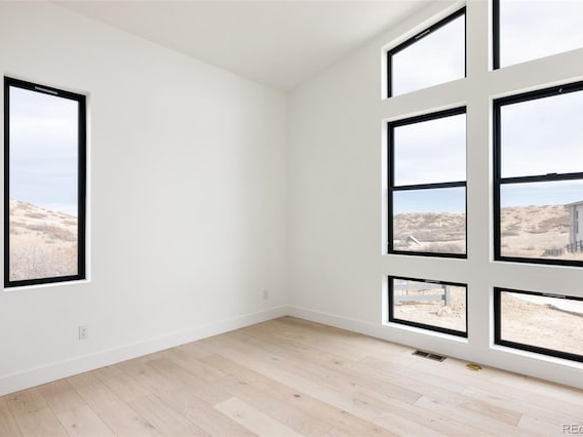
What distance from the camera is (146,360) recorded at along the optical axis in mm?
3332

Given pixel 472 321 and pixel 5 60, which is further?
pixel 472 321

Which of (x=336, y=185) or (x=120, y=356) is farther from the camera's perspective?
(x=336, y=185)

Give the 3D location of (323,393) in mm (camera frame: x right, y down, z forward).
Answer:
(240, 1291, 2683)

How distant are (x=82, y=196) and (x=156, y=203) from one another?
63 centimetres

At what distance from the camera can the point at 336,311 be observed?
4.32 meters

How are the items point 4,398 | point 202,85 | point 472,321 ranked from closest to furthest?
1. point 4,398
2. point 472,321
3. point 202,85

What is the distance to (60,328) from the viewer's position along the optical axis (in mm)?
2964

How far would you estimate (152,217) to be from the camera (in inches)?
140

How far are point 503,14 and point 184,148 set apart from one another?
324 centimetres

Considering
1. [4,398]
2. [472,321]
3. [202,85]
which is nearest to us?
[4,398]

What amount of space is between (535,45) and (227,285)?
3.75 m

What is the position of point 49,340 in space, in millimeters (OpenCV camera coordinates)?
(-1900, 957, 2910)

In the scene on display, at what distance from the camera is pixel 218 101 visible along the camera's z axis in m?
4.12

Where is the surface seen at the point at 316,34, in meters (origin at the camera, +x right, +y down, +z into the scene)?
(0.26, -1.91, 3.77)

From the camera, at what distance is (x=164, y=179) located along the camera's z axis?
12.0 ft

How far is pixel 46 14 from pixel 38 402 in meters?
2.91

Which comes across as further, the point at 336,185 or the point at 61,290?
the point at 336,185

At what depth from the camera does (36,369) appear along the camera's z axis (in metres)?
2.83

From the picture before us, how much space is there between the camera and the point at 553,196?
2947mm

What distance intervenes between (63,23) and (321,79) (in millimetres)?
2683

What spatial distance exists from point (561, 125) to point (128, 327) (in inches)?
162

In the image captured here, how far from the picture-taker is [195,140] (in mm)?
3900
